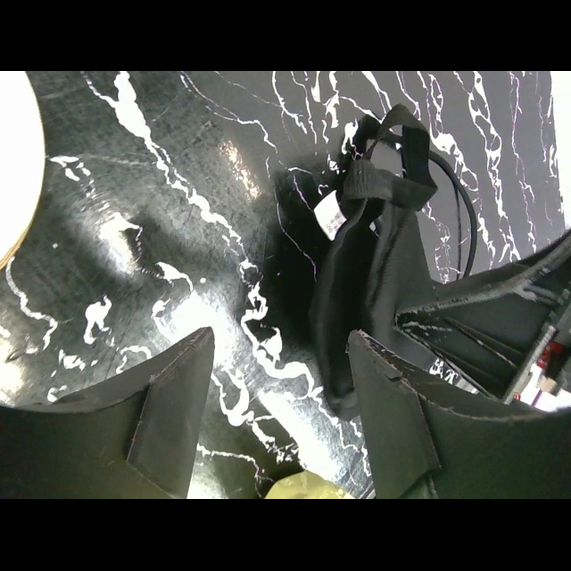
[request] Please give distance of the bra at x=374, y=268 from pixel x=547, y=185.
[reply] Straight line: 30.3 cm.
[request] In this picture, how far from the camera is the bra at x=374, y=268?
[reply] Depth: 23.8 cm.
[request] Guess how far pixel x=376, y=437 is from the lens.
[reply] Roughly 11.1 cm from the viewpoint.
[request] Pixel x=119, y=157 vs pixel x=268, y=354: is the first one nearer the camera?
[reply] Yep
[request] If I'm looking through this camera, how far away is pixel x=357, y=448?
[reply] Somewhere near 31.0 cm.
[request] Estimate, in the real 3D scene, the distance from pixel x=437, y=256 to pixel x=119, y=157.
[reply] I get 26.3 cm.
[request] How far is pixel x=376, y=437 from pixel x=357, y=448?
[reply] Roughly 22.3 cm in a straight line.
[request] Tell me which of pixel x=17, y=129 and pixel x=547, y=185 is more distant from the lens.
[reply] Pixel x=547, y=185 sits farther back.
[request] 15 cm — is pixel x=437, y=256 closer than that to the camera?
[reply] Nope
